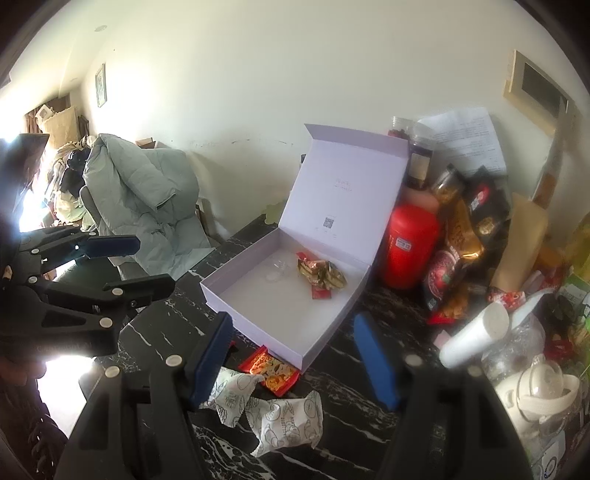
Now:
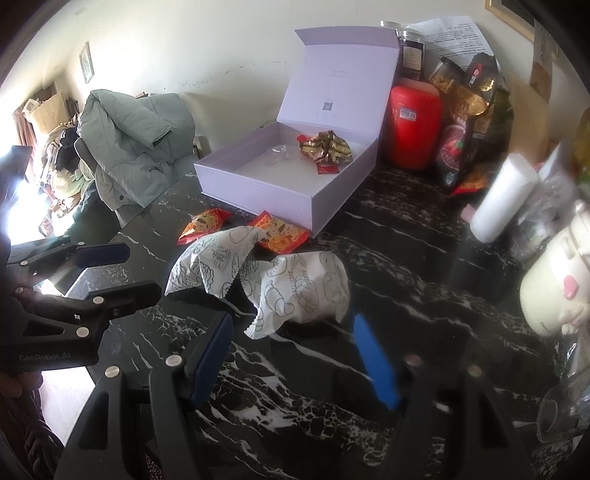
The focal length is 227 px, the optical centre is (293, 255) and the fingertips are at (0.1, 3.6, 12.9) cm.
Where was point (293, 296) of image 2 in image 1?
[283, 437]
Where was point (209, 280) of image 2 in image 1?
[224, 417]
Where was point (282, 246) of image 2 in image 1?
[277, 385]
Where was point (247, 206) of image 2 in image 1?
[248, 335]
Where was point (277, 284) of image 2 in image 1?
[273, 427]
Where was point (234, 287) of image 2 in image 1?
[241, 418]
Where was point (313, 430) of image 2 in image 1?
out of view
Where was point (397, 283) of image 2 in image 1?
[362, 414]
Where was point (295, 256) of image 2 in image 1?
[286, 404]
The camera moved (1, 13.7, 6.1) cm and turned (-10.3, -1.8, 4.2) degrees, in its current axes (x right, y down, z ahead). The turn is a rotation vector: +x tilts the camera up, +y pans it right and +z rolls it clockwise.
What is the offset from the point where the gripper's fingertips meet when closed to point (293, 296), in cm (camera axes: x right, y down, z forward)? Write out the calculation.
In image 1: (283, 437)
Lens distortion: too large to triangulate
Depth by eye ~ 16.9 cm
Right of the camera = (x - centre x) * depth / focal length = (293 - 293) * 16.9 / 227 = 0.0 cm
Down from the camera = (y - centre y) * depth / focal length = (296 - 255) * 16.9 / 227 = 3.1 cm
Offset = (right, down, depth) - fingertips = (0.0, 3.1, 16.9) - (0.1, 3.6, 12.9) = (-0.1, -0.5, 4.0) cm
Between the fingers? no
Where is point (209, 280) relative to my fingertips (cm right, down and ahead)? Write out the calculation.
In image 1: (224, 417)
Lens distortion: too large to triangulate
Depth by eye ~ 18.7 cm
Right of the camera ~ -7.3 cm
Down from the camera ~ 2.2 cm
Offset = (right, down, depth) - fingertips = (-7.3, 2.2, 18.7) - (0.1, 3.6, 12.9) = (-7.4, -1.4, 5.8) cm
Between the fingers? no
